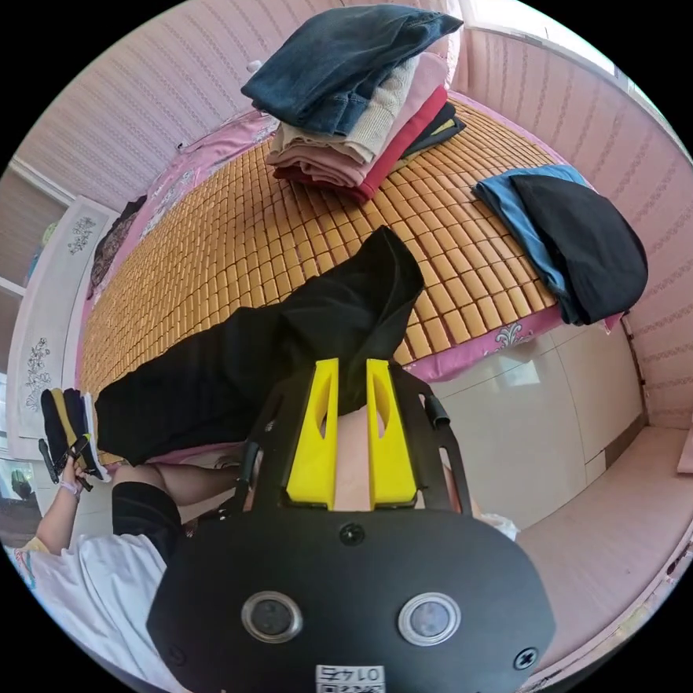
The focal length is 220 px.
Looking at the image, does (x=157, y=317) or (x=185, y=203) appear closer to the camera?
(x=157, y=317)

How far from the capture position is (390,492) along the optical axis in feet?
0.180

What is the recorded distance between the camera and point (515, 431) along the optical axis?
2.070 ft

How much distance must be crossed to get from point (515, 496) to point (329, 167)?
1.112 metres

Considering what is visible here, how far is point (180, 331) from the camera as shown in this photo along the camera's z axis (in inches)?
15.63

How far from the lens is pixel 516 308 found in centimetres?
23.6

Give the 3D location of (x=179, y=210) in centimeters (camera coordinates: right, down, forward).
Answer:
(-61.8, -51.3, 59.1)

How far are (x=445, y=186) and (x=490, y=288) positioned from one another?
0.216m

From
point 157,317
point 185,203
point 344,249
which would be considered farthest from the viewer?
point 185,203

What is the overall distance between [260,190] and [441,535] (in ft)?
2.125

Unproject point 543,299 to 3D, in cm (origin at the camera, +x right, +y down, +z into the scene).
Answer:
(26.9, -6.9, 22.6)

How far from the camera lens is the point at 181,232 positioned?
0.525m

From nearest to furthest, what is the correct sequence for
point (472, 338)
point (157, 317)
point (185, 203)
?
point (472, 338)
point (157, 317)
point (185, 203)

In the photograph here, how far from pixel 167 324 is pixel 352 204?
0.479 m

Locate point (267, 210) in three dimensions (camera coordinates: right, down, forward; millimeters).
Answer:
(-170, -293, 411)

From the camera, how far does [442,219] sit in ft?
0.958

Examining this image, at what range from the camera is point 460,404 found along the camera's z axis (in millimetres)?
712

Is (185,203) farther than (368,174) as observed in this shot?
Yes

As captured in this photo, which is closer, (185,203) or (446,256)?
(446,256)

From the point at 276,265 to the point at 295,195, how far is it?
18.9 cm

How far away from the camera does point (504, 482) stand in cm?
59.2

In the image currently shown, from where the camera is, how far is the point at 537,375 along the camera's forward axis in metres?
0.651

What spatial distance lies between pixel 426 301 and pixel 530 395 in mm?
743
